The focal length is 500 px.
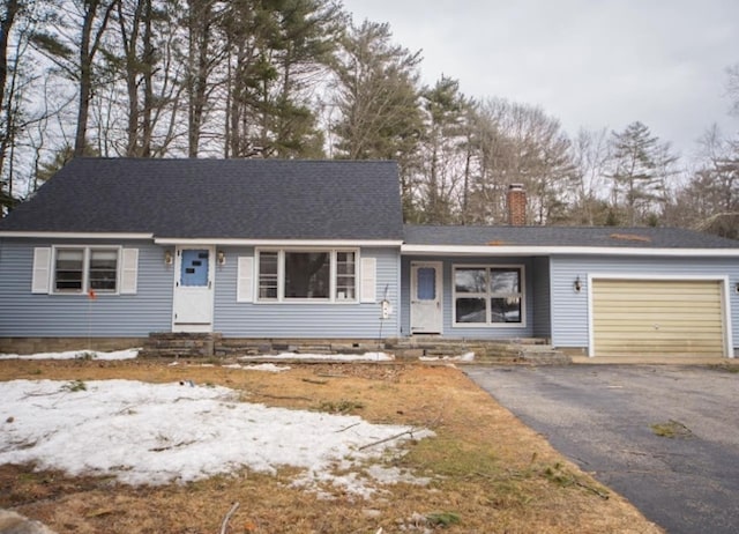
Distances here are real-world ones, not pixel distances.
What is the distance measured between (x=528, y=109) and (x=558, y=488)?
26717 mm

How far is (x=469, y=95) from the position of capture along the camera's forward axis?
26.9m

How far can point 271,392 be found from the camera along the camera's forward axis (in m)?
6.83

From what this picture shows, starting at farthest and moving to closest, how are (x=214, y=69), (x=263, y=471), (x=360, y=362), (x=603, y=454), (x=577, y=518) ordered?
(x=214, y=69) → (x=360, y=362) → (x=603, y=454) → (x=263, y=471) → (x=577, y=518)

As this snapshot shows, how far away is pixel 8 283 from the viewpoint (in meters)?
11.7

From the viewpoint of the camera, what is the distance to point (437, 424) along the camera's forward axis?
17.2 ft

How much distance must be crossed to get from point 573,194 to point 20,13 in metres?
25.0

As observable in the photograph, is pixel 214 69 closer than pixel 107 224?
No

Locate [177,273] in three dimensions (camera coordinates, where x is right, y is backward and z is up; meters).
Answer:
(-4.56, -11.94, -0.15)

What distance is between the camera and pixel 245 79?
19.9m

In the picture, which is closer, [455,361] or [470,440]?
[470,440]

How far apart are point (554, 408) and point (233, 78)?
18390mm

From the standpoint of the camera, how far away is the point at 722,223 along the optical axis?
22188 mm

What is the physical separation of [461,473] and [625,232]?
12567mm

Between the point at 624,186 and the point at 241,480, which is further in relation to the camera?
the point at 624,186

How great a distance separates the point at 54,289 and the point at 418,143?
18002mm

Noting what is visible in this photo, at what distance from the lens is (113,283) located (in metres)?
11.9

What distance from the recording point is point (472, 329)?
13.4 meters

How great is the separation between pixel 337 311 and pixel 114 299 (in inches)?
206

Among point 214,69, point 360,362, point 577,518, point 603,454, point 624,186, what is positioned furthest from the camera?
point 624,186

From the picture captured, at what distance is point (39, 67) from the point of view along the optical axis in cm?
1800

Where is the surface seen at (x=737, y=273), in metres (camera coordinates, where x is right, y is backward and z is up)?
(9.17, -12.54, -0.16)

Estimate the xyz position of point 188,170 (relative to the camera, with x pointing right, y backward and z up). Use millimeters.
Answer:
(-5117, -14242, 2730)
